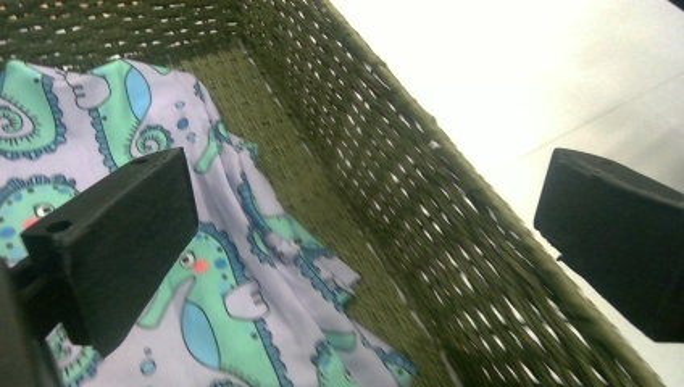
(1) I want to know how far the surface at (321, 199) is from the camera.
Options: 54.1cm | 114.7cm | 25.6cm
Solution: 25.6cm
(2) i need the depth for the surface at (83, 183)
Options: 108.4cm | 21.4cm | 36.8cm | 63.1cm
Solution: 21.4cm
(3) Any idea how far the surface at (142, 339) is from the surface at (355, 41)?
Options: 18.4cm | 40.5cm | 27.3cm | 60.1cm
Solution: 18.4cm
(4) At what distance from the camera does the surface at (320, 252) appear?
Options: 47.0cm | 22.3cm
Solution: 22.3cm
